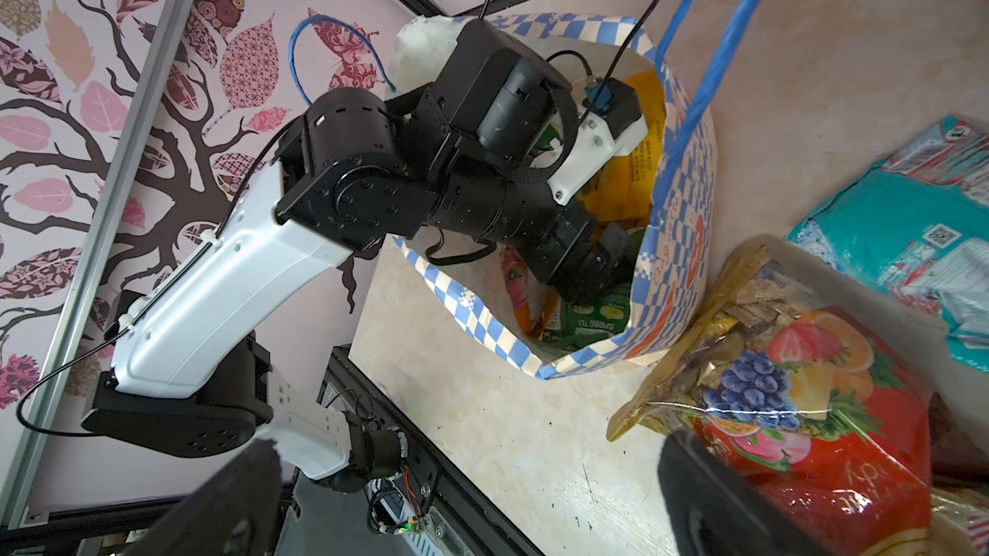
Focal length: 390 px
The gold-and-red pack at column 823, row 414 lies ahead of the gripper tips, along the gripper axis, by 11 cm.
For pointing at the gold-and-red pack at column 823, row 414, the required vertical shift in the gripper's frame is down.
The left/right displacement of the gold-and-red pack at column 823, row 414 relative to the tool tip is 22 cm right.
